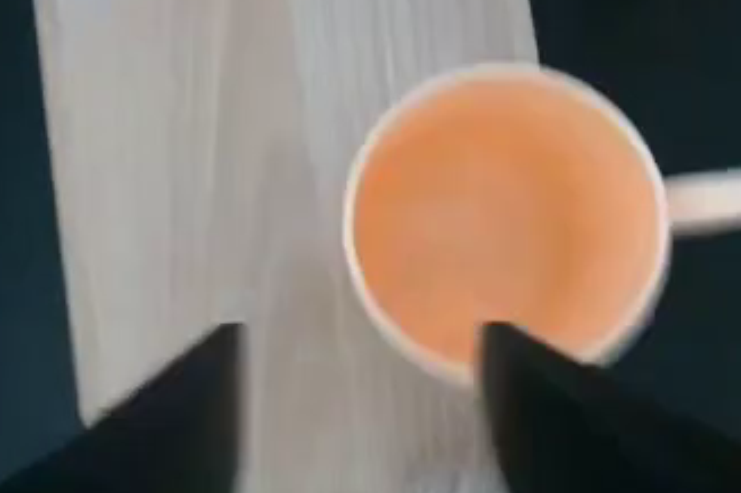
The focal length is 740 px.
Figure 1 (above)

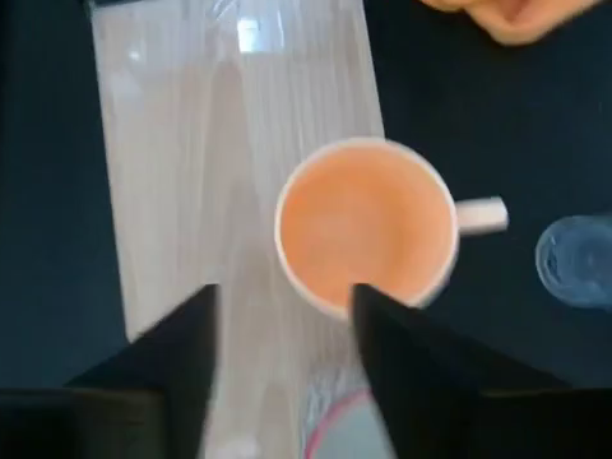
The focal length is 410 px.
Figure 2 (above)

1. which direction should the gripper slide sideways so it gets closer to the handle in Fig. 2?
right
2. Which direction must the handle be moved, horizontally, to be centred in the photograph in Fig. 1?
left
